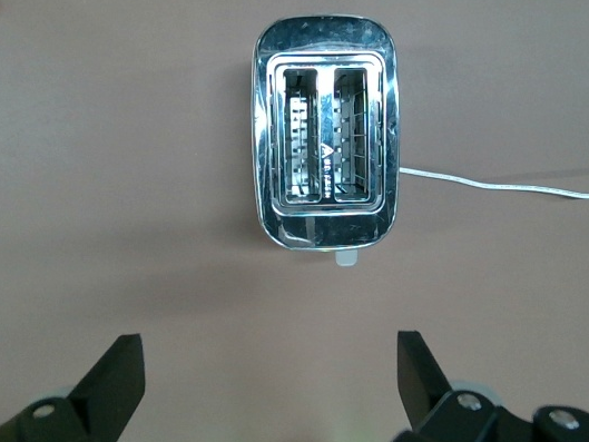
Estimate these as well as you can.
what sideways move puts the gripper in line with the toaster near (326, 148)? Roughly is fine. 4 centimetres right.
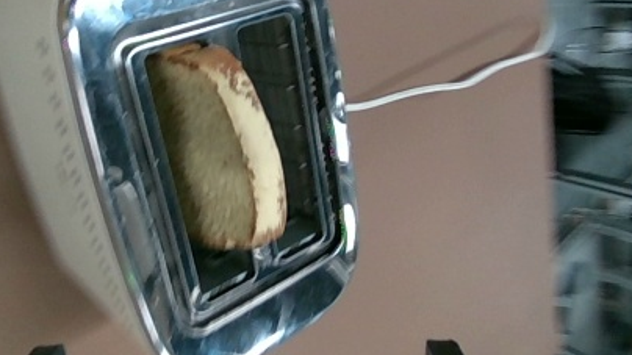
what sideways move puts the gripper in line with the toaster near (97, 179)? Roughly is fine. 7 centimetres left.
